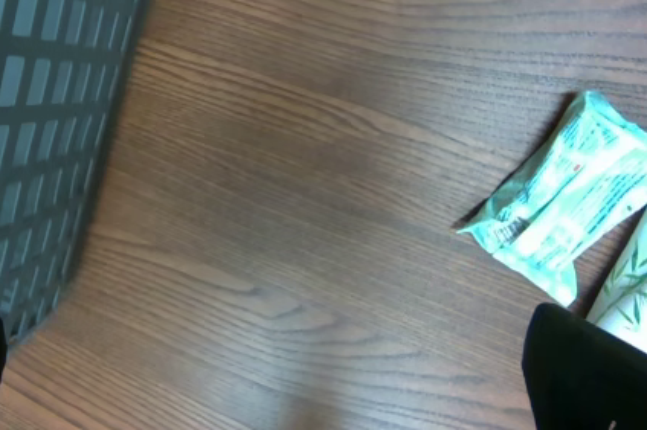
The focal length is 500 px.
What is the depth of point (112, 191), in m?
0.424
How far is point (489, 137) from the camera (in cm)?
34.6
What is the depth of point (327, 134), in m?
0.374
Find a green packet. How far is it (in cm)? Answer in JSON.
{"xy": [600, 168], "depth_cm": 30.5}
